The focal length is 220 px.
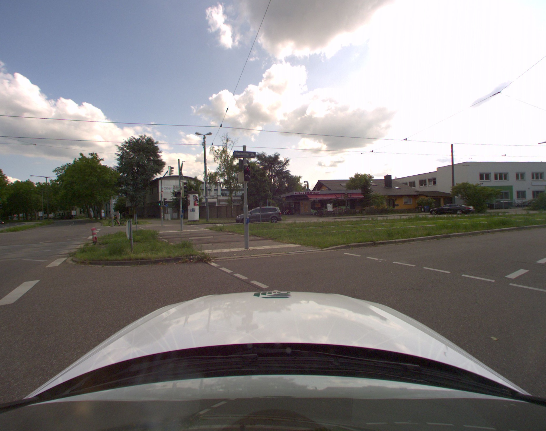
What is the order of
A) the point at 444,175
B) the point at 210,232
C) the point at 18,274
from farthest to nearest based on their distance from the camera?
the point at 444,175 > the point at 210,232 > the point at 18,274

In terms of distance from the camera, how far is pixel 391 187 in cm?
4746

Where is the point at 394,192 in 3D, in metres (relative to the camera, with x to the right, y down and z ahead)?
(23.98, -4.60, 44.64)

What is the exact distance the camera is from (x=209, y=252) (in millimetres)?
6694

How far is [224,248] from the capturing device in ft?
27.2

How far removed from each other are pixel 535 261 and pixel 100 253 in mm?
12410

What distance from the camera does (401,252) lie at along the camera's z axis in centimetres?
711

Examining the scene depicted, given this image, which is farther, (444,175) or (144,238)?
(444,175)

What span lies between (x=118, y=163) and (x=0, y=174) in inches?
1690

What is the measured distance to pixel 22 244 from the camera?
39.3ft

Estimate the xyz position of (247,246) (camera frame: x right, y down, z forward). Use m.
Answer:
(-0.92, 1.10, 8.04)

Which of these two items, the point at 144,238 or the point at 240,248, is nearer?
the point at 240,248

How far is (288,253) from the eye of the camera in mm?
7279

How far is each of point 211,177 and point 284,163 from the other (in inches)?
1417

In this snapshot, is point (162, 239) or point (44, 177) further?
point (44, 177)

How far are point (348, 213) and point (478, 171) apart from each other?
1256 inches

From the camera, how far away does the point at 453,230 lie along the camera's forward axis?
413 inches

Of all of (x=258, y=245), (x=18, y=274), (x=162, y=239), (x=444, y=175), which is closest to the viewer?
(x=18, y=274)

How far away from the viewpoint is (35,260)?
7282mm

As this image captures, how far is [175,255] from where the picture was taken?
649 cm

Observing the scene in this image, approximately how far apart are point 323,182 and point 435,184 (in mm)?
26090

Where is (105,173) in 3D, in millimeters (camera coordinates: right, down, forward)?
(-32196, -7889, 42244)

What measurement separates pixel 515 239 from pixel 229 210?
3623 centimetres
